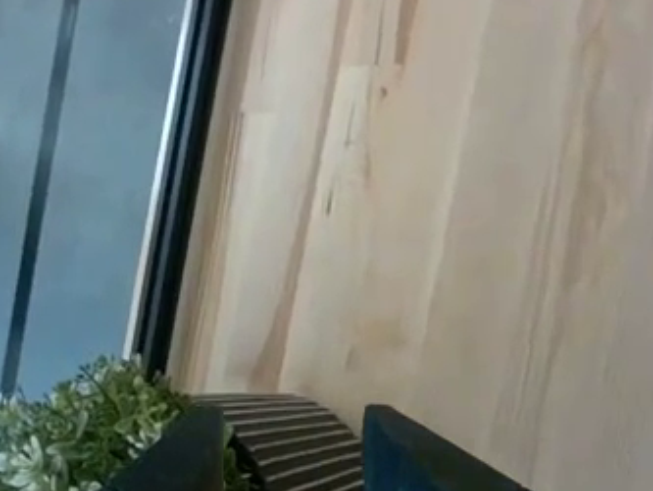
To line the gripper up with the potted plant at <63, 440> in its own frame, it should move 8 cm left and 7 cm down.
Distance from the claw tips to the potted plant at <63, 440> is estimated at 15 cm.
